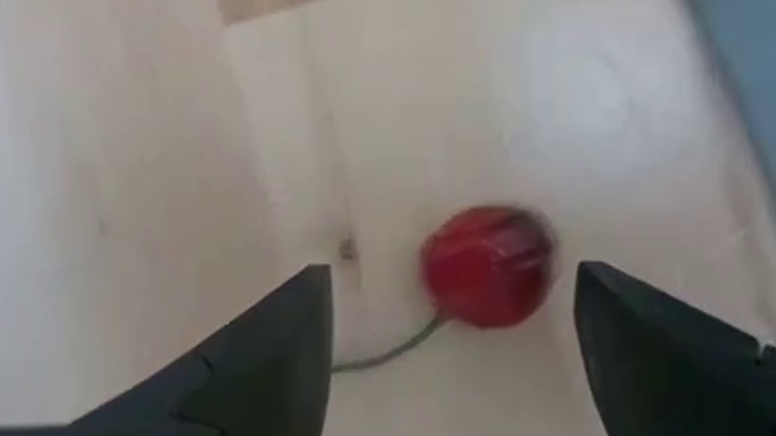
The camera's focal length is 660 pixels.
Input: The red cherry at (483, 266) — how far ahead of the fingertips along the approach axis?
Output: 0.3in.
